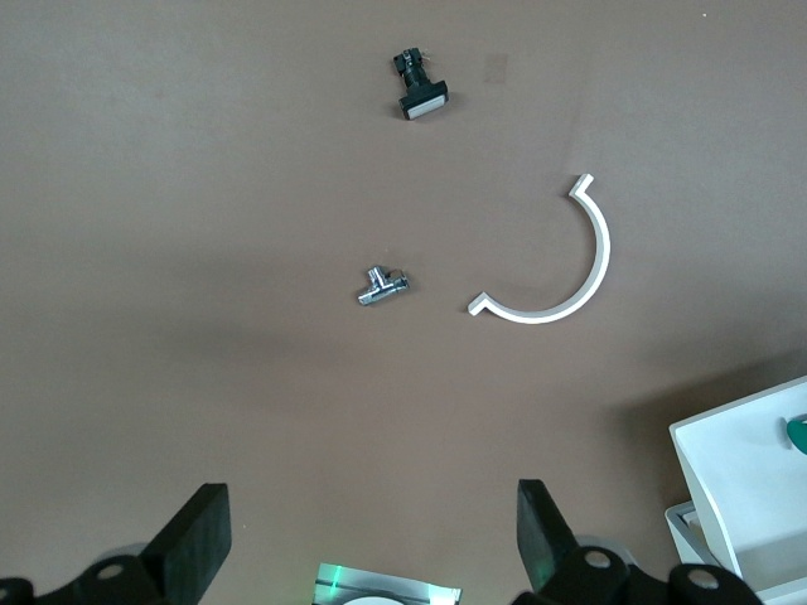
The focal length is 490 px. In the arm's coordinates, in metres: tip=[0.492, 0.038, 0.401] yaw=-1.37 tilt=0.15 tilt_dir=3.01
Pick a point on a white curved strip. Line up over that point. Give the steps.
White curved strip: at (483, 301)
Where the gripper would land: (415, 281)
Offset right in the image ~ 0.075 m
Offset up in the image ~ -0.021 m
Image right, in the arm's axes = (cos(yaw), sin(yaw)) = (cos(-1.37), sin(-1.37)) = (0.199, -0.980)
Image up, in the arm's axes = (-sin(yaw), cos(yaw)) = (0.980, 0.199)
Move = offset right * image right + offset up * image up = 0.075 * (0.199, -0.980) + (-0.021) * (0.980, 0.199) = (-0.006, -0.078) m
Goal = tip + move = (0.492, 0.038) + (-0.006, -0.078) = (0.486, -0.040) m
Distance to move = sqrt((-0.006)**2 + (-0.078)**2) = 0.078 m
Lined up before moving (within 0.02 m)? 0.078 >= 0.02, so no
